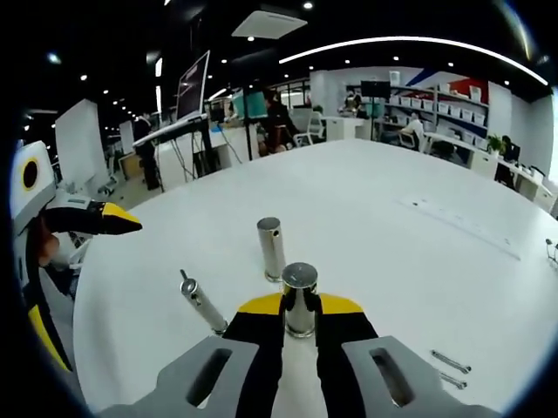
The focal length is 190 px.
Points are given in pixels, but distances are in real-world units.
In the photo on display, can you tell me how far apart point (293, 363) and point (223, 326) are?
0.208 feet

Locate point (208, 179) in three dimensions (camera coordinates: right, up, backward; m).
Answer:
(-0.216, 0.088, -0.455)

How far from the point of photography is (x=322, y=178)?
404 mm

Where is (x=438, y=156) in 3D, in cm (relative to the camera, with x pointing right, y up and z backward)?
(282.6, 108.0, -256.3)

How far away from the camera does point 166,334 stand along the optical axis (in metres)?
0.115

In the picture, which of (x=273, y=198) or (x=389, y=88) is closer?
(x=273, y=198)

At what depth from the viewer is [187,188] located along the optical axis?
420mm

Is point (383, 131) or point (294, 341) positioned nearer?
point (294, 341)

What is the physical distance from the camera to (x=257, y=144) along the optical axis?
2.096m

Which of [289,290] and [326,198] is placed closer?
[289,290]

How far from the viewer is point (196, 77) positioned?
1.511 feet

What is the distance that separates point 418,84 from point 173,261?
5.673 metres

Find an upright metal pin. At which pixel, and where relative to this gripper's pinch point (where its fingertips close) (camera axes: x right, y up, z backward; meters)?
[298, 280], offset (0.001, 0.024, 0.026)

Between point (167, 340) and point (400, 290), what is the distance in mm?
226

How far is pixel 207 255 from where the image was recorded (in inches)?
8.31

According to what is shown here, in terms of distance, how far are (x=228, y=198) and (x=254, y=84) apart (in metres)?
1.591

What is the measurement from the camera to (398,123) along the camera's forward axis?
3.928 m

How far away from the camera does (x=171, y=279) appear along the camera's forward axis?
175 millimetres
